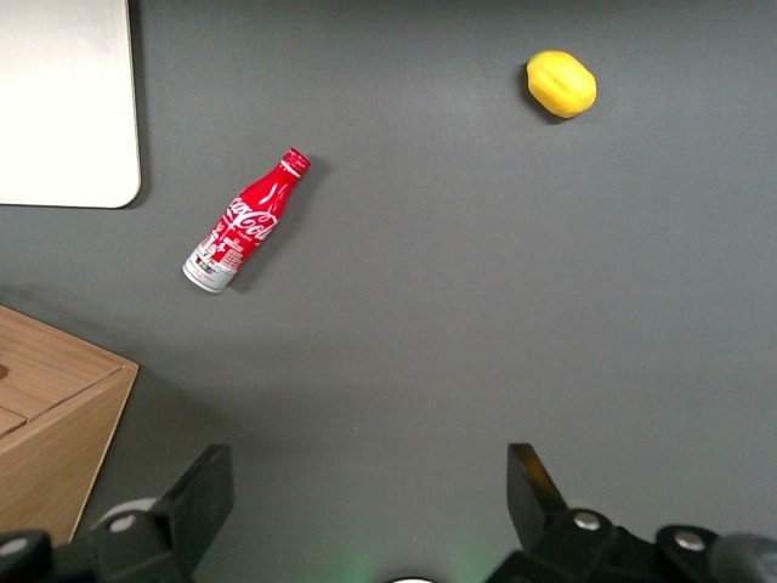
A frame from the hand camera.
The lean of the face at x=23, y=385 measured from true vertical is 0°.
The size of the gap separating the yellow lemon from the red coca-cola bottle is 251 mm.
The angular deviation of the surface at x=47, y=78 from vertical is 90°.
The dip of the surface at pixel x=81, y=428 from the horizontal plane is 90°.
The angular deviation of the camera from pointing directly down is 11°.
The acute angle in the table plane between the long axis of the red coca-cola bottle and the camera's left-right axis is 49°.
